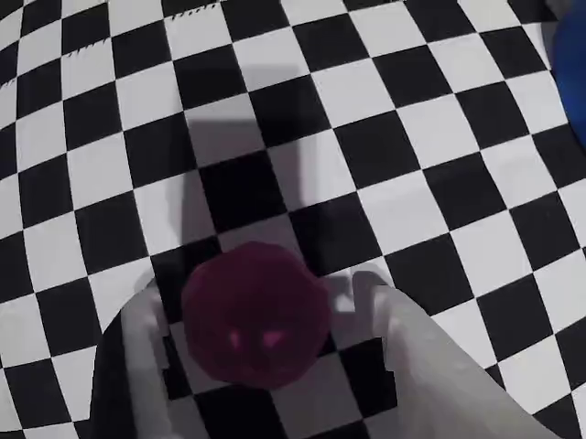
Query: Camera-to-surface at (436,94) range? No need to be exact.
Result: Somewhere near 0.15 metres.
Query: Tell me the distance between the camera and the ball located at (255,314). No need to be exact.
Result: Maybe 0.10 metres.
Query: If I'm looking through this camera, how far away is the surface at (91,280)? No need to be exact.
Result: It's 0.13 metres away.
